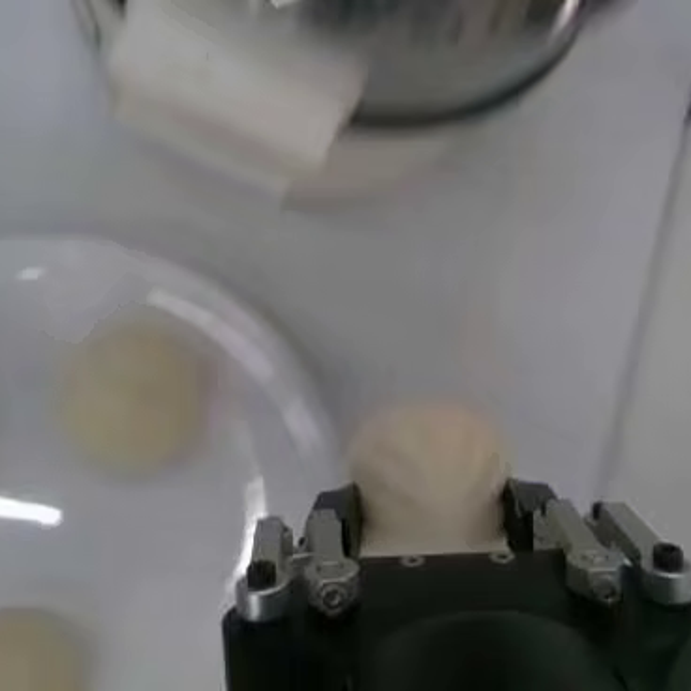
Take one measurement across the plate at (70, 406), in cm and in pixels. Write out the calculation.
Real size ≈ 22.0 cm
Edge pixels: (70, 239), (70, 618)
Apparent size = 618 − 239 = 379 px
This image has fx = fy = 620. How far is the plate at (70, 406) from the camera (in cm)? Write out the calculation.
Distance = focal length × real size / apparent size = 620 × 22.0 / 379 = 36.0 cm
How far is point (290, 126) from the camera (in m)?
0.228
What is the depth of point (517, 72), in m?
0.245
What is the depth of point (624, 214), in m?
0.523
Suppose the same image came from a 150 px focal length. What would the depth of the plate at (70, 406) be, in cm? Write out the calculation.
Distance = focal length × real size / apparent size = 150 × 22.0 / 379 = 8.7 cm
